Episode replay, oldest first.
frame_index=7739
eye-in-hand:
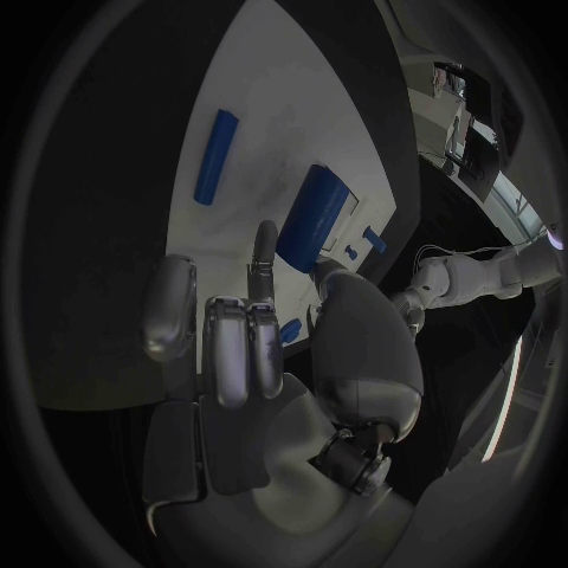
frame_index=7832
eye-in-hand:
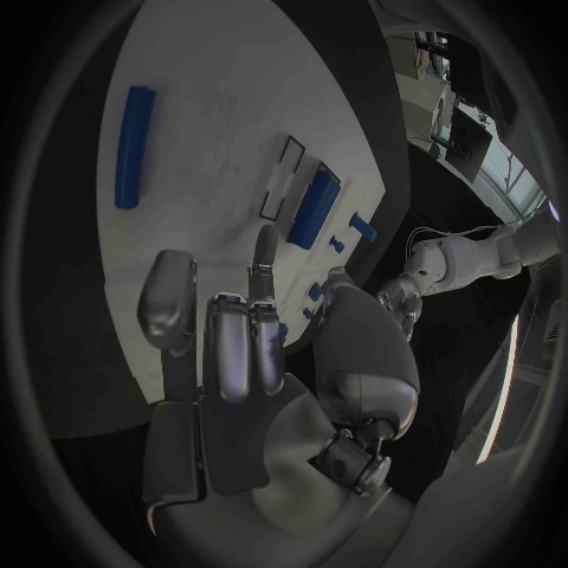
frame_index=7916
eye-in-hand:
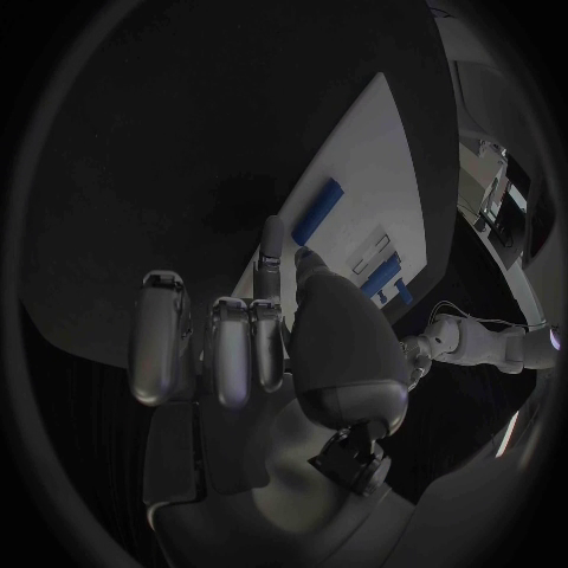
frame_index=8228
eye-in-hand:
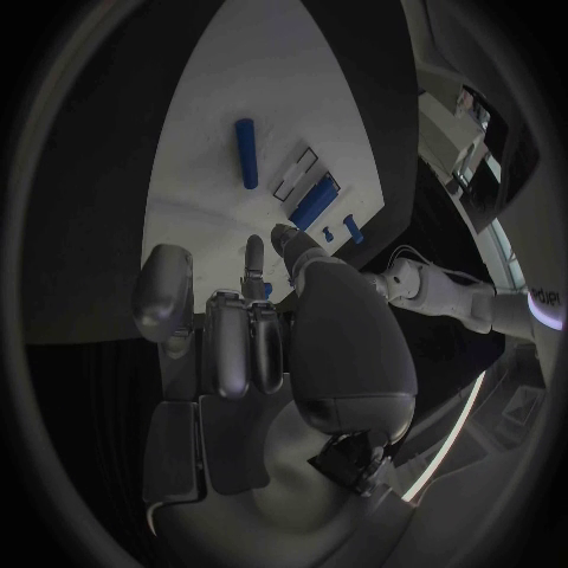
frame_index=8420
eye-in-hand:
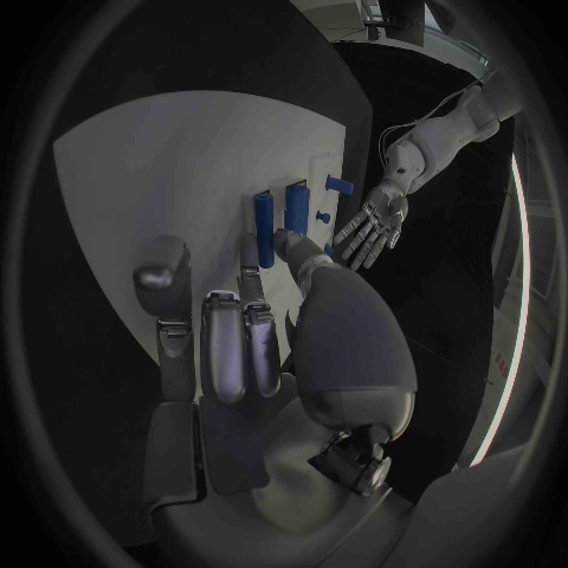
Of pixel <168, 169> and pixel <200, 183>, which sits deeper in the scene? pixel <200, 183>
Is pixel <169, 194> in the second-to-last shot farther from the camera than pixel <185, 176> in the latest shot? yep
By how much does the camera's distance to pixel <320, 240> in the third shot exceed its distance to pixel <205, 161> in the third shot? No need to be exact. 3 inches
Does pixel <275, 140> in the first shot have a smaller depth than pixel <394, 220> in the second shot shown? yep
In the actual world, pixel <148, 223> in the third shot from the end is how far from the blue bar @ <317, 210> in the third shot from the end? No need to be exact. 5 inches
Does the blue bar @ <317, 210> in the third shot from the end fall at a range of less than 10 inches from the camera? yep
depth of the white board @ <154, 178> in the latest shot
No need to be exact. 3 inches
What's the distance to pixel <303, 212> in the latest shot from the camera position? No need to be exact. 7 inches
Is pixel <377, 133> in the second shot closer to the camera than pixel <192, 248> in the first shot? nope
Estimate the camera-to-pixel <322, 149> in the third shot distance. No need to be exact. 4 inches
